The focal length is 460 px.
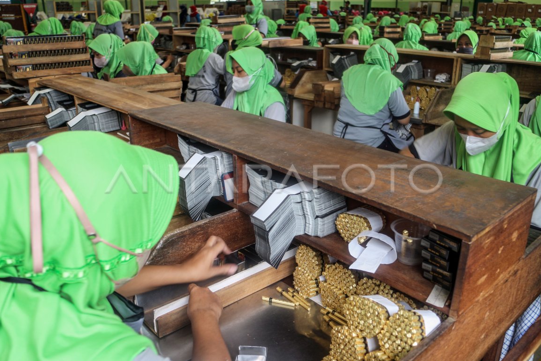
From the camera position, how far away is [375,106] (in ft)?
12.4

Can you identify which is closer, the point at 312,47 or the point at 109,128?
the point at 109,128

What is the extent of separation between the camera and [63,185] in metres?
0.92

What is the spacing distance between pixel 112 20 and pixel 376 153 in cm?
863

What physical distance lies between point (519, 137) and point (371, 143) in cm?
180

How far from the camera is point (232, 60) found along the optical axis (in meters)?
4.02

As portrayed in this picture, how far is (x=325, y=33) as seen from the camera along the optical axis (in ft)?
36.7

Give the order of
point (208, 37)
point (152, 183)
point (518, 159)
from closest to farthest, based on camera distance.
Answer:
point (152, 183) < point (518, 159) < point (208, 37)

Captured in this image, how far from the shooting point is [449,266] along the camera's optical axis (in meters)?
1.38

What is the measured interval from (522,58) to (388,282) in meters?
5.38

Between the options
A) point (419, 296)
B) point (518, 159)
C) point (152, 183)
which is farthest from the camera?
point (518, 159)

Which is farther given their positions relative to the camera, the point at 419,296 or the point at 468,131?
the point at 468,131

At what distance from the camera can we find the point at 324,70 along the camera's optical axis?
6405mm

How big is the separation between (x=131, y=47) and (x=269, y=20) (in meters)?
8.52

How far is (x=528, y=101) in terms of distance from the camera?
486 cm

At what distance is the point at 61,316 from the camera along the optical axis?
984mm

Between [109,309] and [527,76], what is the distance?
5113 millimetres

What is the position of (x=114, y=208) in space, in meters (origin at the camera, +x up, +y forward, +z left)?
(-0.06, 0.99, 0.33)

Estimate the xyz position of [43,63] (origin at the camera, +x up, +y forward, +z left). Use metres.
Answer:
(1.11, 4.41, 2.16)

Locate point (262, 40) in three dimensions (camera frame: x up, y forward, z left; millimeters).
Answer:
(2191, 7248, 125)

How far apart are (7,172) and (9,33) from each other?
9.26m

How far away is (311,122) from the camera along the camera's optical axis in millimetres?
6209

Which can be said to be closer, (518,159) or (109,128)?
(518,159)
